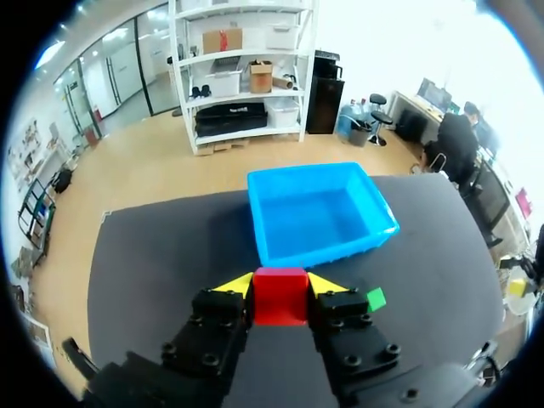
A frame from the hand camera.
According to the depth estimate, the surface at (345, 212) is 35 cm from the camera.
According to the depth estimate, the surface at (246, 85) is 130 cm from the camera.
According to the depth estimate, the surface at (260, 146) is 171 cm from the camera.
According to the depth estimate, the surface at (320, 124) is 182 cm from the camera.
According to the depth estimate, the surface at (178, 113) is 226 cm from the camera.
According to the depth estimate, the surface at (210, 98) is 121 cm from the camera.
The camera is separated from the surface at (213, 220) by 33 cm.
